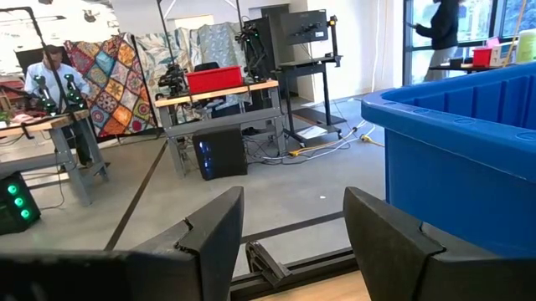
Q: Robot self-check: advance 30 cm in gripper direction; still short of the bin located at (487, 104)? True or false?
A: False.
Q: how much do we shift the wrist sideways to center the fingers on the bin located at (487, 104)
I need it in centimeters.
A: Right: 21 cm.
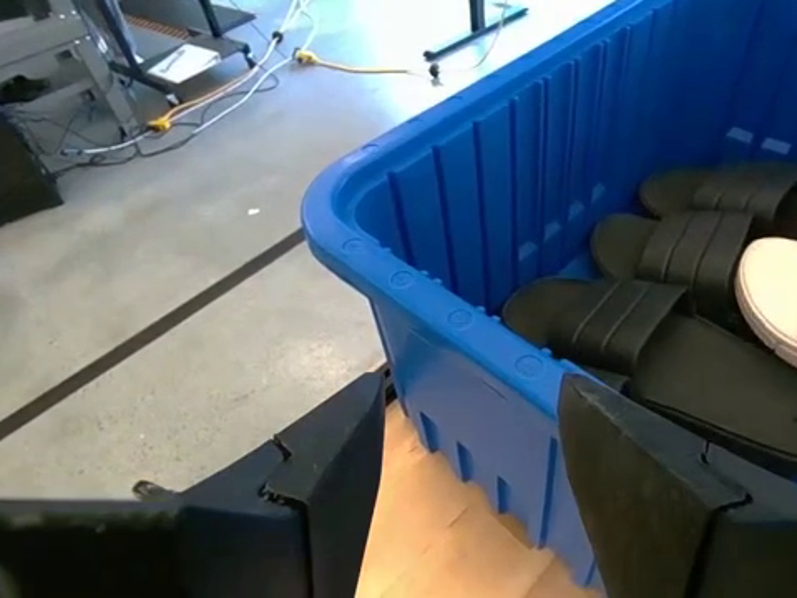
Q: Robot self-check: advance 9.9 cm in gripper direction; still short of the curved strap located at (606, 324)? True or false?
A: True.
Q: how much do we shift the wrist sideways to center the fingers on the curved strap located at (606, 324)
I need it in centimeters.
A: Right: 11 cm.
